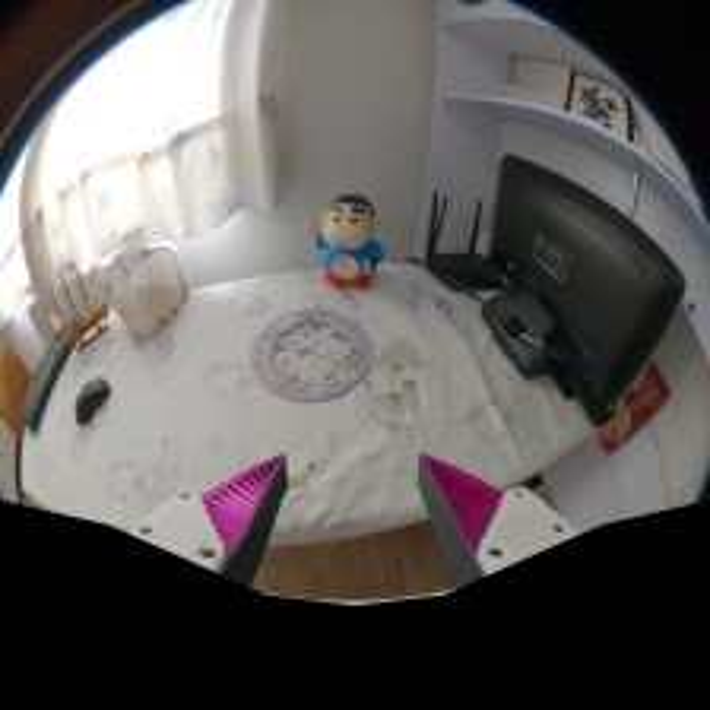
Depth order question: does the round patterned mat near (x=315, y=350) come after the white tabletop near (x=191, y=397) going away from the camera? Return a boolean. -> True
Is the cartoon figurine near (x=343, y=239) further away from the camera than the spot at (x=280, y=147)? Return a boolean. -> False
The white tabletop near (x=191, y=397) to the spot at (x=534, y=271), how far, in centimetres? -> 70.9
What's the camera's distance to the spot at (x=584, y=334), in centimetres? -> 36.9
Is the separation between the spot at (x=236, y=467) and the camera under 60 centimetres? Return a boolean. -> True
